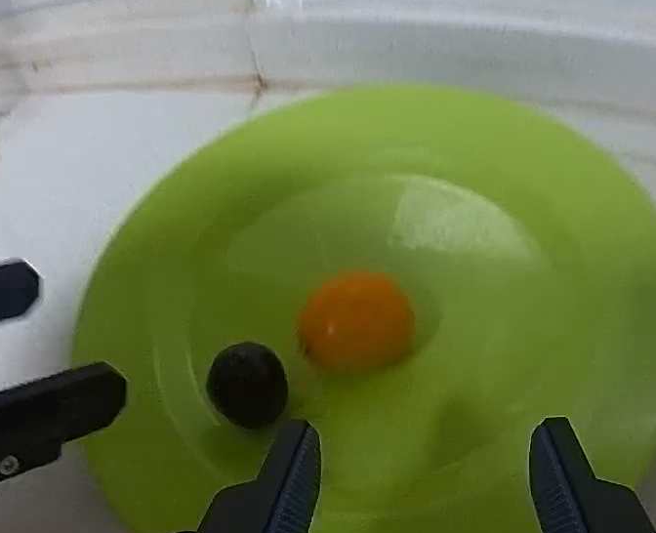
between the spot at pixel (58, 175) and the lime-green plate seen at (183, 461) which is further from camera
spot at pixel (58, 175)
between the small dark fruit seen at (248, 370) and the spot at pixel (125, 310) which is further from camera
spot at pixel (125, 310)
between the spot at pixel (631, 448) and the orange fruit seen at (355, 319) which is further from camera
orange fruit seen at (355, 319)
between the spot at pixel (489, 506) and the spot at pixel (109, 518) which is further from camera
spot at pixel (109, 518)
between the spot at pixel (592, 512) and the spot at pixel (366, 398) which is further from camera
spot at pixel (366, 398)
Work out how far the small dark fruit seen at (248, 370) is from the spot at pixel (125, 310). Give it in inches. Roughly is fine. Digits only.
3
